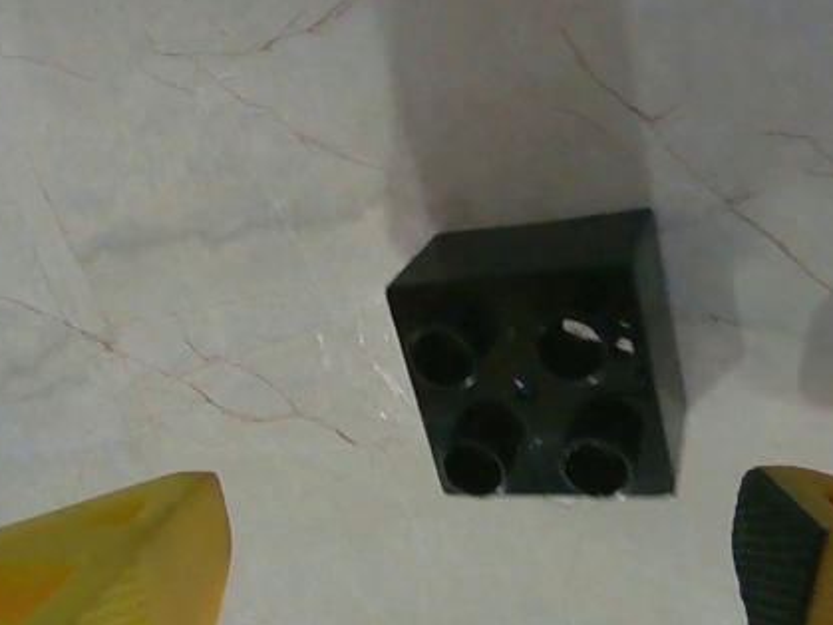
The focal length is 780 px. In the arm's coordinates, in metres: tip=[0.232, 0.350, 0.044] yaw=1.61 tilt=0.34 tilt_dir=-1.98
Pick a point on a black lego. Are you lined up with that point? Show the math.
Black lego: pixel (539, 357)
Spot straight below the gripper: (500, 474)
Gap right in the picture ≈ 0.005 m
Gap up in the picture ≈ 0.018 m
Picture right, in the arm's axes = (cos(yaw), sin(yaw)) = (cos(1.61), sin(1.61)) = (-0.039, 0.999)
Picture up, in the arm's axes = (-sin(yaw), cos(yaw)) = (-0.999, -0.039)
Move = gap right · picture right + gap up · picture up = 0.005 · (-0.039, 0.999) + 0.018 · (-0.999, -0.039) = (-0.018, 0.004) m
Target = tip + move = (0.232, 0.350) + (-0.018, 0.004) = (0.214, 0.354) m
Length of the move = √((-0.018)² + 0.004²) = 0.018 m
Lined up (within 0.02 m)? 0.018 < 0.02, so yes
